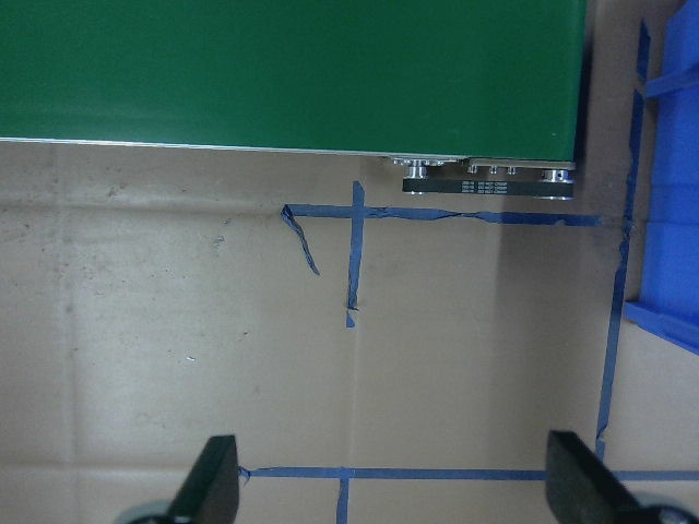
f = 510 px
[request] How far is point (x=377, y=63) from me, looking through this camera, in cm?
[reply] Roughly 35.3 cm
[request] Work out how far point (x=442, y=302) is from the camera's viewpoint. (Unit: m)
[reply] Roughly 0.451 m
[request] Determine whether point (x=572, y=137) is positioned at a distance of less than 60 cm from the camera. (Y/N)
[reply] Y
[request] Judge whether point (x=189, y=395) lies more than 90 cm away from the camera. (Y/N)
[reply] N
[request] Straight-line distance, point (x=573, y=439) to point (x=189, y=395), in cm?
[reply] Roughly 38.4 cm
